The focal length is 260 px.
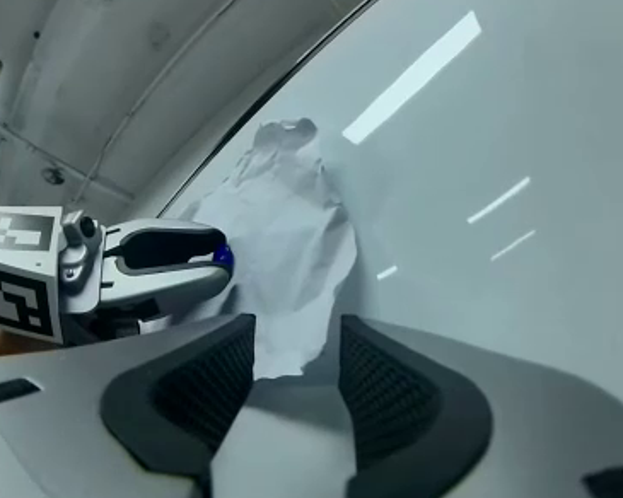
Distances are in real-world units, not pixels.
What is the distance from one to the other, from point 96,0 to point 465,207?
2200 mm

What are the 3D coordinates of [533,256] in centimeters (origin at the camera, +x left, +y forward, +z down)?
(-9.1, 8.9, 0.7)

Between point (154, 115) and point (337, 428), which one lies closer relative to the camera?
point (337, 428)

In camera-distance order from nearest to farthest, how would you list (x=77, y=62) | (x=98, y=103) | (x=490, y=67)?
(x=490, y=67) → (x=77, y=62) → (x=98, y=103)

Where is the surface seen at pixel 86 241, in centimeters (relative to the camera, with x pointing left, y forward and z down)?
(18.2, 17.0, 0.2)

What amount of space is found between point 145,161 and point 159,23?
1076 millimetres

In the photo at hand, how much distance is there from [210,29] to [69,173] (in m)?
1.775

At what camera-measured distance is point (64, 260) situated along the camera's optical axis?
0.493 ft

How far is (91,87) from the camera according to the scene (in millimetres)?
1281

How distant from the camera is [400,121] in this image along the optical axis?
0.149 m

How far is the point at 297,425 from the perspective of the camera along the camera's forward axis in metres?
0.139

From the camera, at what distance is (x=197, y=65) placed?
1245 millimetres

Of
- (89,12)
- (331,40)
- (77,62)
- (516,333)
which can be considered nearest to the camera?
(516,333)

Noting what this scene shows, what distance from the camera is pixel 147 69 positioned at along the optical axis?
1324mm

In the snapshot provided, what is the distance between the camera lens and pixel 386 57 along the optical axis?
0.172 m

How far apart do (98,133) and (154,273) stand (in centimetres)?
234.1

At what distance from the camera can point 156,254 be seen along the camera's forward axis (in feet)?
0.753

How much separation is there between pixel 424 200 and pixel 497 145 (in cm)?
4.7

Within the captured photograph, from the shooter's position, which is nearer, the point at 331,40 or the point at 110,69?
the point at 331,40

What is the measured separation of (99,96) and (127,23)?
0.606 metres

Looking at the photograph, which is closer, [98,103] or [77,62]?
[77,62]

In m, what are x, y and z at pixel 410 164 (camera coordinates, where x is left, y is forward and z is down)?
(-0.058, 0.138, -0.047)

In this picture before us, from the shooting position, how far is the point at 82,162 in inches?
68.43
